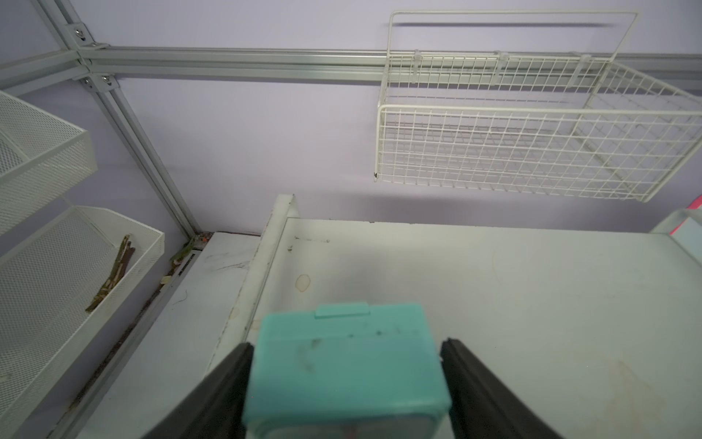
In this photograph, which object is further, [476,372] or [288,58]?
[288,58]

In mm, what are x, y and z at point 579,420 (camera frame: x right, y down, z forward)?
(105, 87, 111)

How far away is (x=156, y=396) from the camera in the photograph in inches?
16.11

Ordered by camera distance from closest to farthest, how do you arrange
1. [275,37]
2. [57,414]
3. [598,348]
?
1. [598,348]
2. [275,37]
3. [57,414]

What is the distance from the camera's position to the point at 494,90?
13.31 inches

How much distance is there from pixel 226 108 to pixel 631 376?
0.532 meters

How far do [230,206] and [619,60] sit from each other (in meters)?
0.696

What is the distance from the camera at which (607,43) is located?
0.295 metres

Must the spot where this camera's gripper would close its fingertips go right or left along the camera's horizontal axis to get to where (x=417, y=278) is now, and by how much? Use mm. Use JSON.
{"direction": "right", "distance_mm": 46}

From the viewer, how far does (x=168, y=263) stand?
62.2 cm

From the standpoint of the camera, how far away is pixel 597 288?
0.505ft

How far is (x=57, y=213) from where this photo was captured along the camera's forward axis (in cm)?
38.1

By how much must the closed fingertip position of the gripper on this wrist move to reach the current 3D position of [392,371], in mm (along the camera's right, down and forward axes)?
(13, -8, -23)

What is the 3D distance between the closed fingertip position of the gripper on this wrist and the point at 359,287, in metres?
0.066

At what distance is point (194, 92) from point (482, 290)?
501 mm

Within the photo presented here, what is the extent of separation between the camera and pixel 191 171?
54.3 centimetres

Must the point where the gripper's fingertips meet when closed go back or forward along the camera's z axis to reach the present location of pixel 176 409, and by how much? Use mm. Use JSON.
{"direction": "back", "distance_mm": 29}

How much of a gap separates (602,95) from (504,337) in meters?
0.356

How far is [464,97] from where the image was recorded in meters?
0.350

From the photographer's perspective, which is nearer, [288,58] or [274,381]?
[274,381]

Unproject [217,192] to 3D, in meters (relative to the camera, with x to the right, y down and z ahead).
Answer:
(-0.300, -0.047, 0.572)

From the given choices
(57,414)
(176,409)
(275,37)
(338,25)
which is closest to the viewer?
(176,409)

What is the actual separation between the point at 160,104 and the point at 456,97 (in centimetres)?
50.9

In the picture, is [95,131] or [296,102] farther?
[95,131]

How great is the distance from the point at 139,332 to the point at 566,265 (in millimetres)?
678

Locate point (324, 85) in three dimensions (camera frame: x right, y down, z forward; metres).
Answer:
(-0.034, -0.185, 0.379)

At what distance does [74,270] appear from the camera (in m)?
0.395
